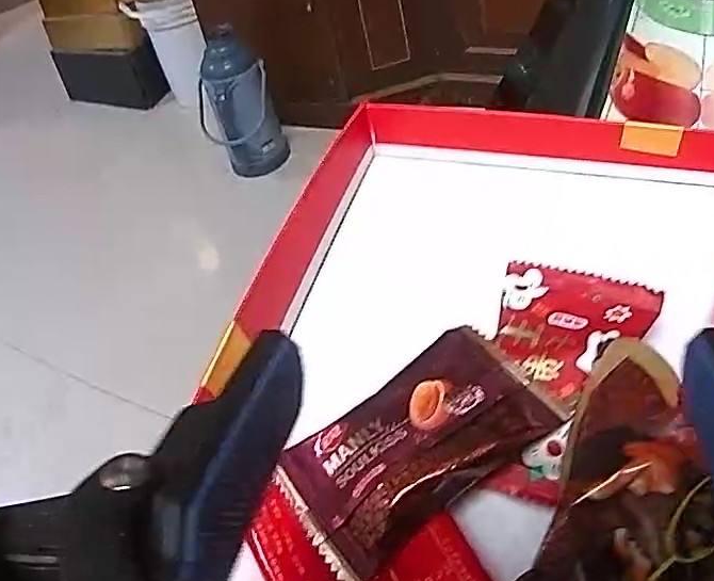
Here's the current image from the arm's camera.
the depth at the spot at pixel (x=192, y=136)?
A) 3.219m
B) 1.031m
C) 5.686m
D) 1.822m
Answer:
D
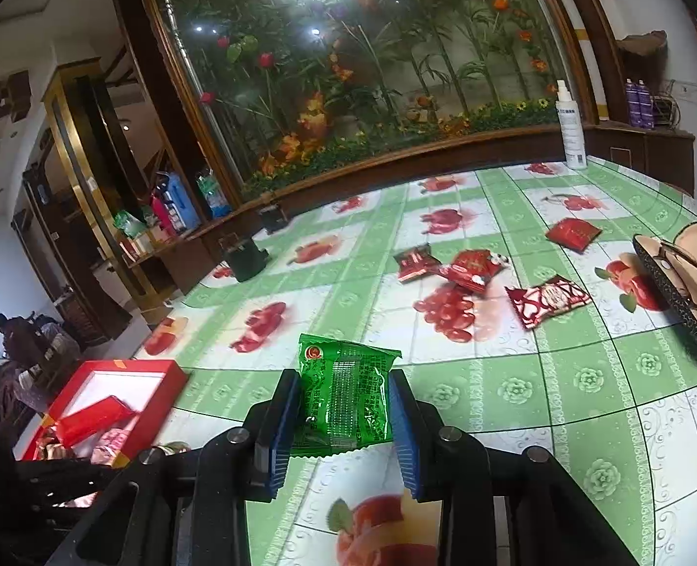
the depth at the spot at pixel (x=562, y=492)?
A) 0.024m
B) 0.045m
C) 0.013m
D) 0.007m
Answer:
B
